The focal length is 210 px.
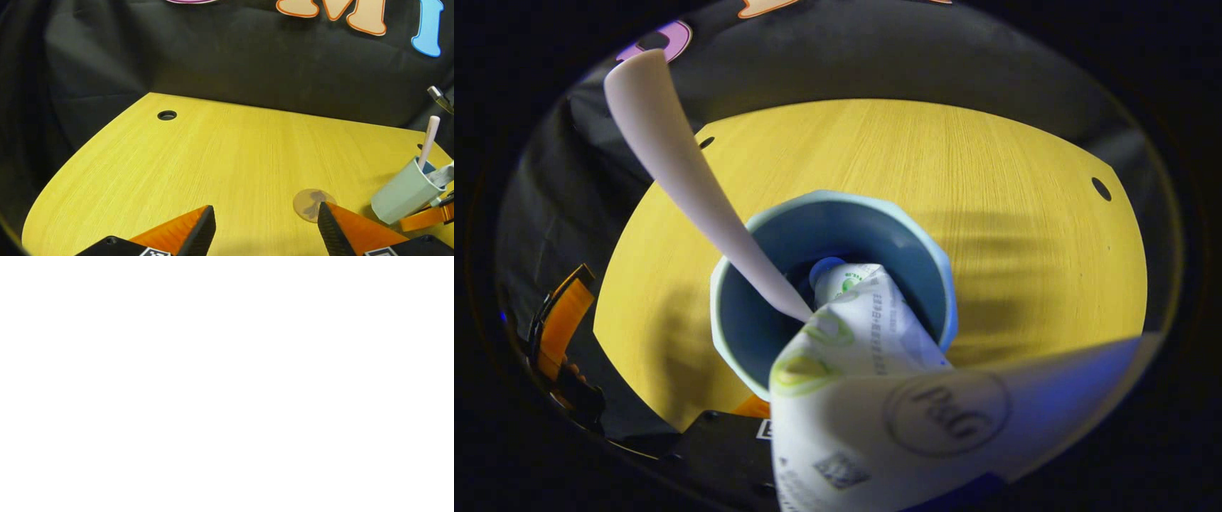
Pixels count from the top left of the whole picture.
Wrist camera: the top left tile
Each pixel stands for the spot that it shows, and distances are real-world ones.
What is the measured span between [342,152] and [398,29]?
19.52 inches

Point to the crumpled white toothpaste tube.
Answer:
[452,170]

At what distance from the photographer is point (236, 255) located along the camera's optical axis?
0.234 m

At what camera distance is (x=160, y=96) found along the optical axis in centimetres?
65.4

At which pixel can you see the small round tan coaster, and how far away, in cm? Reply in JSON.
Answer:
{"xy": [314, 204], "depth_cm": 31.9}

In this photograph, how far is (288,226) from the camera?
0.912 ft

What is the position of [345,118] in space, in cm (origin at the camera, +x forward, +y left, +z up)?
(62.3, -41.6, 3.7)

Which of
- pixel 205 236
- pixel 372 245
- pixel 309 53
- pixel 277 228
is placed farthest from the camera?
pixel 309 53

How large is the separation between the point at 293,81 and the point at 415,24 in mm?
515

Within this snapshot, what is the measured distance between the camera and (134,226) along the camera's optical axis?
258 mm

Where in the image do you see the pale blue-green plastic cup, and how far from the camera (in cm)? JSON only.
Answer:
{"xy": [406, 194], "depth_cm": 17.8}

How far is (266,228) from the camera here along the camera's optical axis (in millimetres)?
277

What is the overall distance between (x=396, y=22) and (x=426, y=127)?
0.598 m

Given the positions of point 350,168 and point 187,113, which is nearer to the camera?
point 350,168

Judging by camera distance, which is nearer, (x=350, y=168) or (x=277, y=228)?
(x=277, y=228)

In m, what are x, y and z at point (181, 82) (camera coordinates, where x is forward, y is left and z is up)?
(0.616, 0.150, 0.160)

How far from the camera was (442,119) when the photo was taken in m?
0.548

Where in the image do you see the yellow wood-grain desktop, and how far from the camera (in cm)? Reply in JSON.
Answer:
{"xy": [218, 169], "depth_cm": 39.1}

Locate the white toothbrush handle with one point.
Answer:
(428,142)

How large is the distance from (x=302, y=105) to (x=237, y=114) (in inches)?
8.53

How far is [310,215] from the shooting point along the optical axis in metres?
0.295

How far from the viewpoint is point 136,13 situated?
1.534 ft
